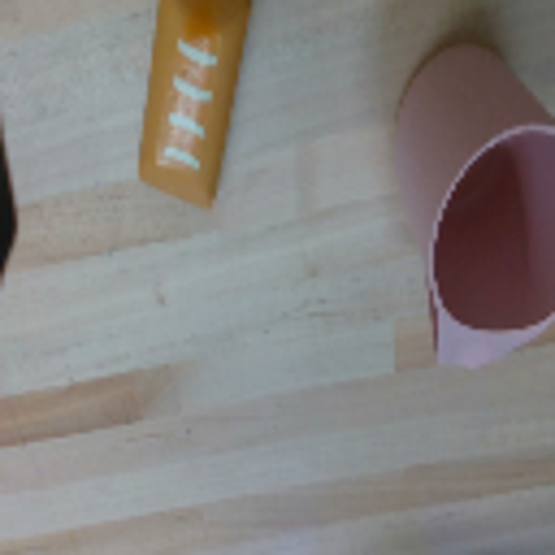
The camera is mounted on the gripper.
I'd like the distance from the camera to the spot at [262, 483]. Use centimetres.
43.6 centimetres
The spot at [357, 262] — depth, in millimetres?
361 millimetres
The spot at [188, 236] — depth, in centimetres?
35.4 centimetres
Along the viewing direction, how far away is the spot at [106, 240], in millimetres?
355 millimetres
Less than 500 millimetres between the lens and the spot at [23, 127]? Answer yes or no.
yes
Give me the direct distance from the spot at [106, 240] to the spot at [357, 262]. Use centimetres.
16.8 centimetres
